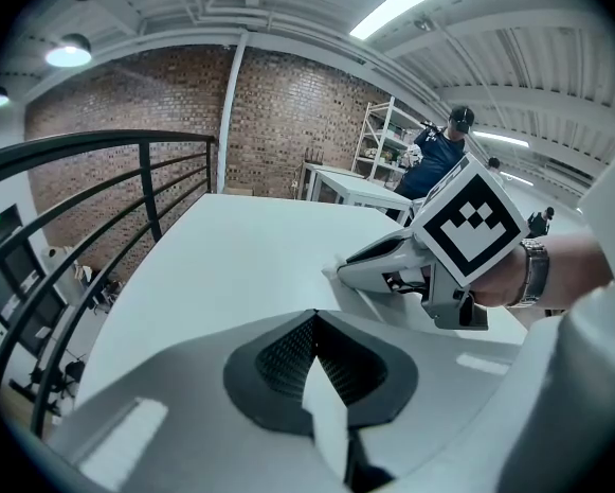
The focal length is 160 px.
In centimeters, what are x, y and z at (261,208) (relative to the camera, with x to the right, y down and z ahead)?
(-11.6, -9.5, 38.9)

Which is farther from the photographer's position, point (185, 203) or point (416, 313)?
point (185, 203)

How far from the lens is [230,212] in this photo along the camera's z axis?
338mm

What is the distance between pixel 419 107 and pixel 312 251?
4.006 m

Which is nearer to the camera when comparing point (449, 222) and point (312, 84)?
point (449, 222)

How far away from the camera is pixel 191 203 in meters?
2.202

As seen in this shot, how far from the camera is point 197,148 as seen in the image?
1838mm

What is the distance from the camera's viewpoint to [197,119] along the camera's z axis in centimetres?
159.0

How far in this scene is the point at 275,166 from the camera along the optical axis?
2.312 m

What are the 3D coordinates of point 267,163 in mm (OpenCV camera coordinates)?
(-639, -1273, 2255)

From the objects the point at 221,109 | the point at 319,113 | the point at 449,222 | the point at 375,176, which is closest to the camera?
the point at 449,222

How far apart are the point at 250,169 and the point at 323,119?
139.2 centimetres

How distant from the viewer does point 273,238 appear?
0.289 m

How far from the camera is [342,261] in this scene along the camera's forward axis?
0.217 metres

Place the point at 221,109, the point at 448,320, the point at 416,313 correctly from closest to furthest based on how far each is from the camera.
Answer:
1. the point at 448,320
2. the point at 416,313
3. the point at 221,109

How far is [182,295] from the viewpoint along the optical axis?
0.497 feet

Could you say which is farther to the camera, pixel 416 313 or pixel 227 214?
pixel 227 214

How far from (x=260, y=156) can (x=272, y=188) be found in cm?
53.7

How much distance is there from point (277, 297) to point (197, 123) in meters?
2.734

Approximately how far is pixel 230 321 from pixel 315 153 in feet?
8.872

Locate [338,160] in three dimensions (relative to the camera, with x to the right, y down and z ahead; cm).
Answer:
(51.9, -147.6, 247.4)

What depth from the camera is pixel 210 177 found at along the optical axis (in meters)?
1.971

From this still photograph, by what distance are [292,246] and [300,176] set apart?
2485 millimetres
